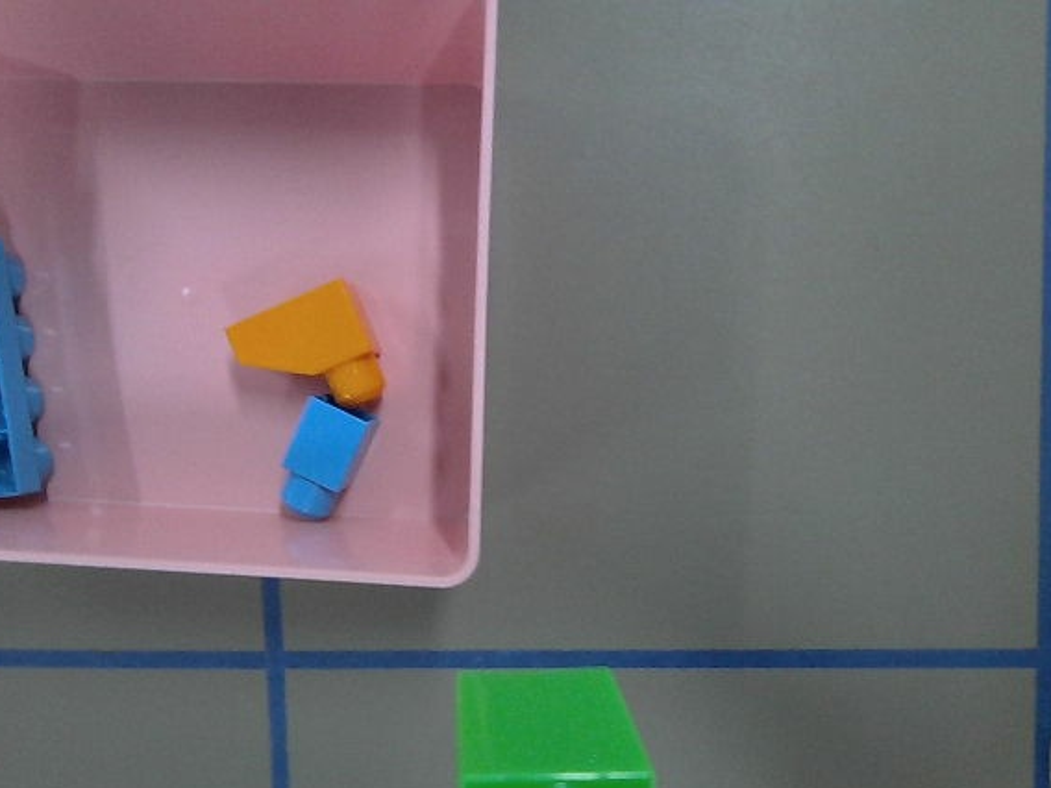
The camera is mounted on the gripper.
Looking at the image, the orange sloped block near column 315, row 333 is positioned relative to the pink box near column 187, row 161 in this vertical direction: down.
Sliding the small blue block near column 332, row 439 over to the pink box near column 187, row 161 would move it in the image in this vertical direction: up.
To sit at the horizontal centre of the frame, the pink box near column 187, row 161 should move right.
